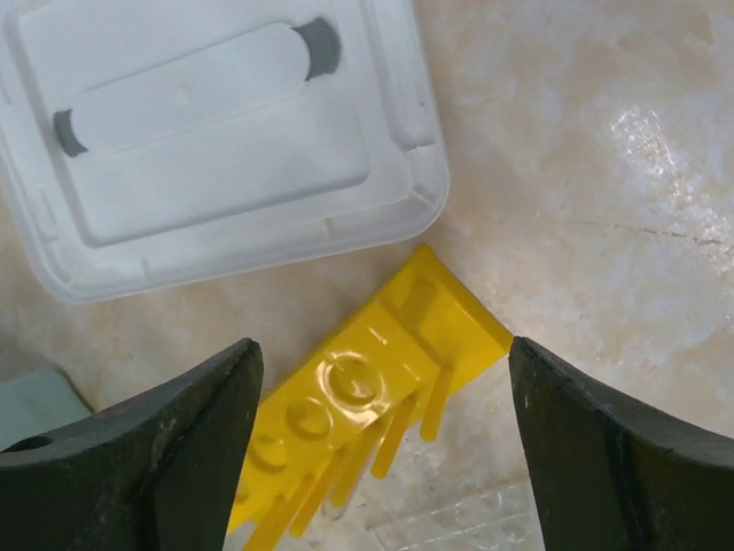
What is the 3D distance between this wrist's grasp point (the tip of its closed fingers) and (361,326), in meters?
0.058

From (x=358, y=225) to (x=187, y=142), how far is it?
11.8 centimetres

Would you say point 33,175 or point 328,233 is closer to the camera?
point 328,233

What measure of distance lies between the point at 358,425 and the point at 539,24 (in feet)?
0.683

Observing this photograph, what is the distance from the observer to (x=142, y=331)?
0.363 meters

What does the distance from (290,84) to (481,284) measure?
15.4 cm

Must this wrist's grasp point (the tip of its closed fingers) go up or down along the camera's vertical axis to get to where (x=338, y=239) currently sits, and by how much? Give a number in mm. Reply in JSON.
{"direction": "up", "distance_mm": 43}

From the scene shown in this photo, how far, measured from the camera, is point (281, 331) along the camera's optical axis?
32.8 centimetres

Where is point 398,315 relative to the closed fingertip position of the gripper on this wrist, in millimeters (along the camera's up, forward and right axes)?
(5, 55, 7)

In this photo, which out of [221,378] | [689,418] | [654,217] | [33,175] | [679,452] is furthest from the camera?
[33,175]

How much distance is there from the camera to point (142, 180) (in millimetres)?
326

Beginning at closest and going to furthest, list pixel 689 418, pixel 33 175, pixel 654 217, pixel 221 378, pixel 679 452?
pixel 679 452
pixel 221 378
pixel 654 217
pixel 689 418
pixel 33 175

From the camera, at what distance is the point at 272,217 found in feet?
0.993

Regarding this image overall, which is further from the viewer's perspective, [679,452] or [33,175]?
[33,175]

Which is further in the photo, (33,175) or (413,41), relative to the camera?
(33,175)

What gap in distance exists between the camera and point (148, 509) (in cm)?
8.2

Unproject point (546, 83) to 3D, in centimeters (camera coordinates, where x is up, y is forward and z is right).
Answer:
(9.6, 24.1, 9.0)

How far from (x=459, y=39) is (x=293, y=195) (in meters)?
0.125

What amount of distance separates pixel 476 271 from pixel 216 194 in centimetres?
16.5

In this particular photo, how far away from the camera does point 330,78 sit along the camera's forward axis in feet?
0.889

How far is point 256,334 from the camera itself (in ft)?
1.098

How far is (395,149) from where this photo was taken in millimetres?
268

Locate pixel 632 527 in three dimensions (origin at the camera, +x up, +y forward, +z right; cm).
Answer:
(-3.8, 7.1, 4.0)

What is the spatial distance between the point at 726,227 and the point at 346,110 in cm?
20.4

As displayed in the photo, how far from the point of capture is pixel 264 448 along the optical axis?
0.241 m

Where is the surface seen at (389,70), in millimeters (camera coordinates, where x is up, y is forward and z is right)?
(107, 259, 12)

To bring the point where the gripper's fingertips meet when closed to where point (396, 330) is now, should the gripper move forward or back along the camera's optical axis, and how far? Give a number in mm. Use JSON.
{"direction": "forward", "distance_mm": 53}
